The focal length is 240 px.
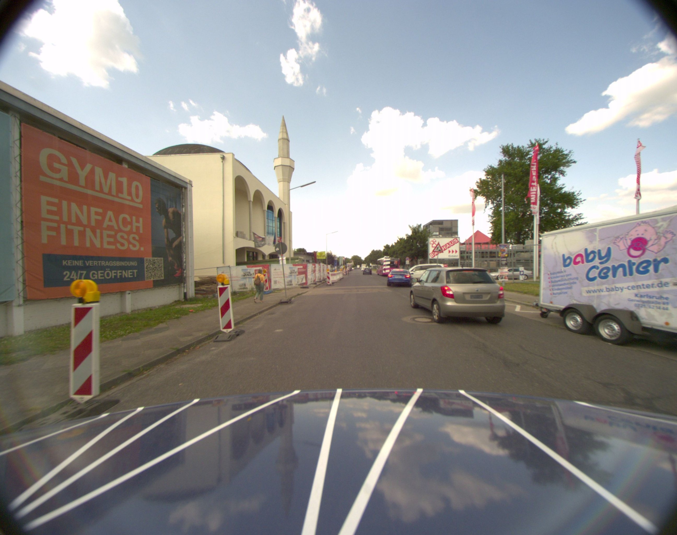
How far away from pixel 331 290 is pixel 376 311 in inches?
357

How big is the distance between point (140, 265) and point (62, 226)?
356 cm

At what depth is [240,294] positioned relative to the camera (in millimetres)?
16217

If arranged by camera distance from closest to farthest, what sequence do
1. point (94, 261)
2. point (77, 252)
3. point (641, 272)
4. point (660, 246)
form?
point (660, 246) → point (641, 272) → point (77, 252) → point (94, 261)

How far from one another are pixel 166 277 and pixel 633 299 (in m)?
18.3

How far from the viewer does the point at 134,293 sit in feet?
39.8

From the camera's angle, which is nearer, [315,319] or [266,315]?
[315,319]

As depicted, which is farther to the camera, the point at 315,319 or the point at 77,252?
the point at 77,252

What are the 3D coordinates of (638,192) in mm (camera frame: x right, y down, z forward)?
(24488, -6341, 19456)

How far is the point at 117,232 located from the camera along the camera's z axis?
36.3ft

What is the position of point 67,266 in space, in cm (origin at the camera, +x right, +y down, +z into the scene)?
(-1041, -13, 909)

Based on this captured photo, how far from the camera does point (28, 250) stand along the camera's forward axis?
316 inches

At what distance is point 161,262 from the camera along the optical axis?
13.5m

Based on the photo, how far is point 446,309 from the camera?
5484mm

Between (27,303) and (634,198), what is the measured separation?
37117 millimetres

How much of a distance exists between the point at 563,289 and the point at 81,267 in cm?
1652

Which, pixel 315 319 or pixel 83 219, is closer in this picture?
pixel 315 319

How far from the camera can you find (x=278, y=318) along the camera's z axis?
8414 millimetres

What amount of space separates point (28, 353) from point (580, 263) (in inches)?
466

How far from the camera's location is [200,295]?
16296 millimetres

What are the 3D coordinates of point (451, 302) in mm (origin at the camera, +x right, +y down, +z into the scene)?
(2542, 738, 5391)

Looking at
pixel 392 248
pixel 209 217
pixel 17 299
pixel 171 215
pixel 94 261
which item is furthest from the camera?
pixel 392 248

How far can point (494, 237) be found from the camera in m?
44.1
